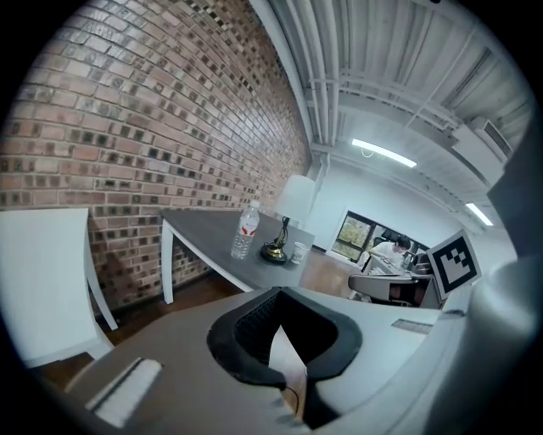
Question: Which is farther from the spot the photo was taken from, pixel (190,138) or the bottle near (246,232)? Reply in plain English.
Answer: Pixel (190,138) is further.

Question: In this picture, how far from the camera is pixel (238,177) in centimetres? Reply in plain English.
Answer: 110.0 centimetres or so.

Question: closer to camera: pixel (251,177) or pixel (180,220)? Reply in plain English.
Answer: Should be pixel (180,220).

